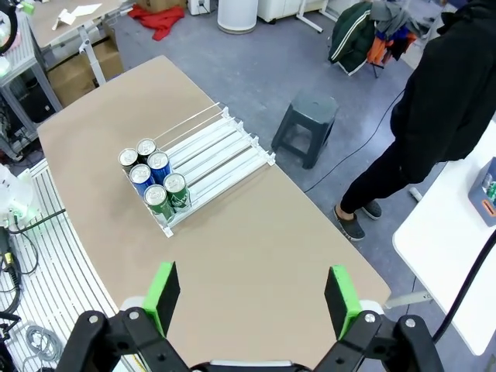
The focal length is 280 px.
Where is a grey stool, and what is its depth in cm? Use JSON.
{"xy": [312, 111], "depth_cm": 154.8}
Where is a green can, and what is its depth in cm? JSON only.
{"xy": [156, 198], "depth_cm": 60.0}
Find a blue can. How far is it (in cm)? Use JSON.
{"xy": [140, 174], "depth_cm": 62.1}
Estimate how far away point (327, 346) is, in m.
0.611
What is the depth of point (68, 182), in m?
0.751
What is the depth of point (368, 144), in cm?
201.7
